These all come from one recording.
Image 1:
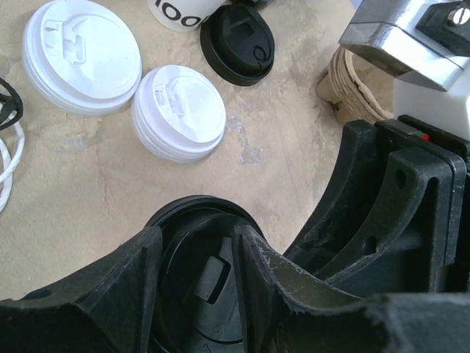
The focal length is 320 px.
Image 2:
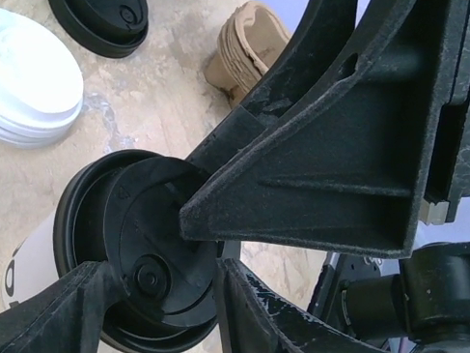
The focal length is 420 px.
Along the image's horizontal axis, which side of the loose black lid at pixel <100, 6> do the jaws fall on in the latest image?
Right

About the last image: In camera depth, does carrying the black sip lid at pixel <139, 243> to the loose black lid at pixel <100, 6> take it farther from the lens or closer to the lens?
Farther

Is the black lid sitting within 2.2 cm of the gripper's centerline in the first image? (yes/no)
No

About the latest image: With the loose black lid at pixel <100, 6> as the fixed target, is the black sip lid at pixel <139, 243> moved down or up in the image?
Up

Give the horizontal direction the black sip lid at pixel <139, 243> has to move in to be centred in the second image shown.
Right

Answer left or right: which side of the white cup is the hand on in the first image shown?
Right

